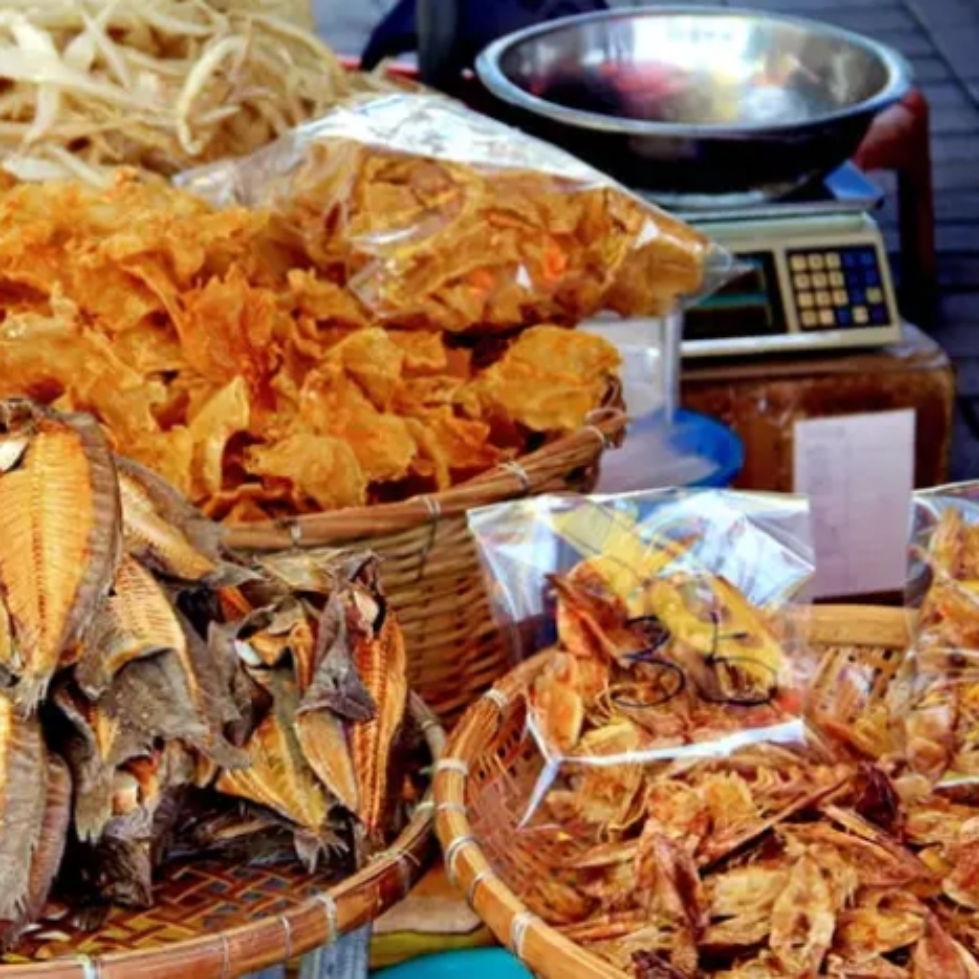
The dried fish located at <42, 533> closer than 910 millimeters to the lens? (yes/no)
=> no
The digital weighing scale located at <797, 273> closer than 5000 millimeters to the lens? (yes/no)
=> yes
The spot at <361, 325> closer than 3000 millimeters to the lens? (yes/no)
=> yes
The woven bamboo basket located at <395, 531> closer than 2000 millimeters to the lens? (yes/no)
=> yes
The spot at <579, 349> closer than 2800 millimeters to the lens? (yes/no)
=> yes
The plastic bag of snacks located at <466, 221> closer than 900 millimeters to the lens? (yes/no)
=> no
